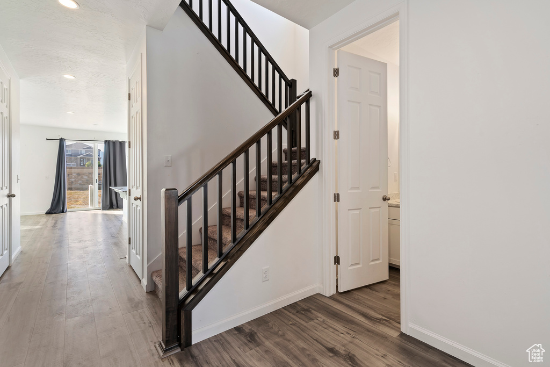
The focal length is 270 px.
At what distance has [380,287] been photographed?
2.60m

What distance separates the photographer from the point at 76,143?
7.92 m

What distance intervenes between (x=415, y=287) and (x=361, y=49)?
2.84 m

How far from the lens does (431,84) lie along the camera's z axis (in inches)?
65.6

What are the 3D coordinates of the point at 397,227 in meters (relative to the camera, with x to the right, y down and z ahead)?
(1.37, 0.49, 3.04)

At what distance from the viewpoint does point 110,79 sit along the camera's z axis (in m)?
3.81

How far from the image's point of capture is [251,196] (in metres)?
2.83

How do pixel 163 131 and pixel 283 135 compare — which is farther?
pixel 283 135

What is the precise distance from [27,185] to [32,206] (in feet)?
1.88

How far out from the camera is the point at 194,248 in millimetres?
2721

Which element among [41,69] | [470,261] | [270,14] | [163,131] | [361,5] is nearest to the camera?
[470,261]

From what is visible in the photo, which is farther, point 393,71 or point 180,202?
point 393,71

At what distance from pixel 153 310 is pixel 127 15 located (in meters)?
2.46

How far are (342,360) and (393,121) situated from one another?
309cm

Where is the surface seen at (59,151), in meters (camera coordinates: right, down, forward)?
(-5.99, -0.90, 7.51)

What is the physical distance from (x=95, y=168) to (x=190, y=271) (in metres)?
8.19

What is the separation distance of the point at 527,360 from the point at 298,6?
267 cm

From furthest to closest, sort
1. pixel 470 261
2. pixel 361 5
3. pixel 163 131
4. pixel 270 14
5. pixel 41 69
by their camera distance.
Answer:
pixel 270 14 → pixel 41 69 → pixel 163 131 → pixel 361 5 → pixel 470 261

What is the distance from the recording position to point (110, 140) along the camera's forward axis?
322 inches

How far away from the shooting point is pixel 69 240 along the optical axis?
14.8 ft

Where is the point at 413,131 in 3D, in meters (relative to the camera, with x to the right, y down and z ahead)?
(0.90, -0.34, 1.76)

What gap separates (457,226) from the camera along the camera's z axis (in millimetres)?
1572

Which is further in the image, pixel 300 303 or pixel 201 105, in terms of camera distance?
pixel 201 105
